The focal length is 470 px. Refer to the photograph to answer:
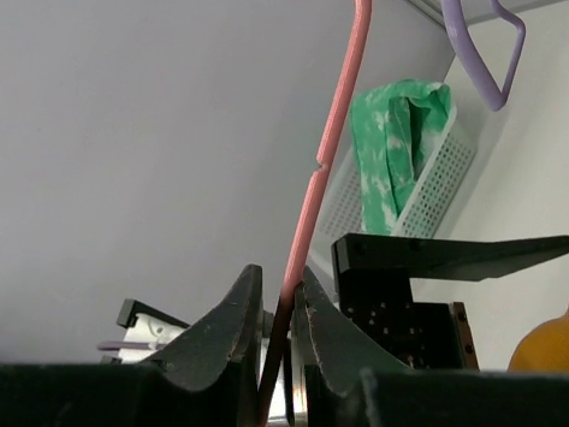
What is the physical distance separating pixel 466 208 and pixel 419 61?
0.418 metres

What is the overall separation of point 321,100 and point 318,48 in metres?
0.103

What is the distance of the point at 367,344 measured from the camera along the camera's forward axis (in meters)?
0.084

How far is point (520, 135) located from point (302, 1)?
481mm

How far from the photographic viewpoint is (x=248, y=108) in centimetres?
91.5

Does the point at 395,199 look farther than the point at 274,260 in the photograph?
No

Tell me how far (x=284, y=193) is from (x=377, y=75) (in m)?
0.322

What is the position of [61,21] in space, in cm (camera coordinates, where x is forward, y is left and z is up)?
(77.8, 37.2, 32.2)

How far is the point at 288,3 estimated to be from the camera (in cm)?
90.3

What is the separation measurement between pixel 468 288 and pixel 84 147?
2.222 ft

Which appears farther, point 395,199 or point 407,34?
point 407,34

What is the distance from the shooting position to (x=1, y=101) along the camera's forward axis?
77.0cm

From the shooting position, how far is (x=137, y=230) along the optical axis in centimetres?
88.4

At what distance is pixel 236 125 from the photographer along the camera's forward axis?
2.994 feet

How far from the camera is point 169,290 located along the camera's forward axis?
0.926 metres

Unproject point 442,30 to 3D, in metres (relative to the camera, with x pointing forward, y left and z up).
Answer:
(1.033, -0.351, 0.408)

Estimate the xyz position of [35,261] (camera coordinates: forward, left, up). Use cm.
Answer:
(83.3, 44.0, -8.5)

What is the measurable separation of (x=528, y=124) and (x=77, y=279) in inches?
32.01

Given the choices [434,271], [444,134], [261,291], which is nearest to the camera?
[261,291]

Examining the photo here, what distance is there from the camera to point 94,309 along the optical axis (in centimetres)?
88.3

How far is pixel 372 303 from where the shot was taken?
0.270m

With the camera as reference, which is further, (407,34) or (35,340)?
(407,34)

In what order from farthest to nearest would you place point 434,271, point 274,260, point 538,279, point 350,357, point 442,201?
point 274,260, point 442,201, point 538,279, point 434,271, point 350,357
